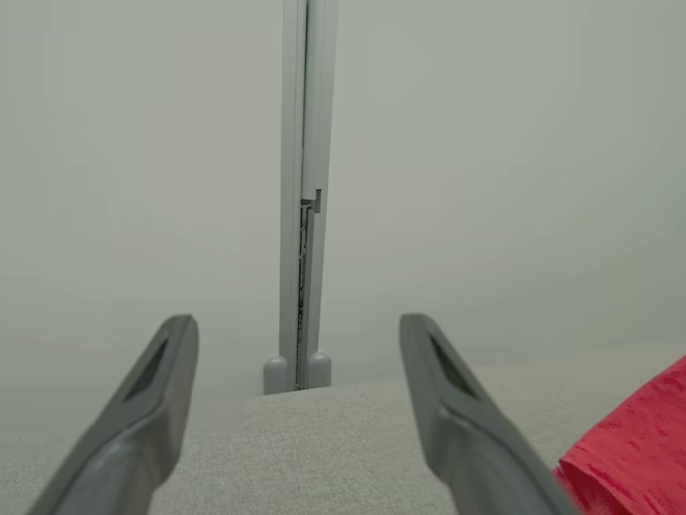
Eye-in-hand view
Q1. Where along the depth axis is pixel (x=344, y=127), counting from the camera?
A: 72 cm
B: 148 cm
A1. A: 72 cm

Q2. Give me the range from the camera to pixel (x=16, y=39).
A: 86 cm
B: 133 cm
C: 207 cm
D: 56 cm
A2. D: 56 cm

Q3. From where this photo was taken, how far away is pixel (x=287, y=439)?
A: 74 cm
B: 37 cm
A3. B: 37 cm

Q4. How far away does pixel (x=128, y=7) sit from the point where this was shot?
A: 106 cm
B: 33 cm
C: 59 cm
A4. C: 59 cm

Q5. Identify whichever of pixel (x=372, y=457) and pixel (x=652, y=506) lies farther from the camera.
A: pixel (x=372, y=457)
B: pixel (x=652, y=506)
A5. A: pixel (x=372, y=457)

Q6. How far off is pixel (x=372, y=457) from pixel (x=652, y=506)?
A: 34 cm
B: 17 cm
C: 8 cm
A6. B: 17 cm

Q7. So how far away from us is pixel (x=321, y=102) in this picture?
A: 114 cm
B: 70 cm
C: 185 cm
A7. B: 70 cm

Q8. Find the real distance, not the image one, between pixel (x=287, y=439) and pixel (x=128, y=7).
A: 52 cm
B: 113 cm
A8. A: 52 cm

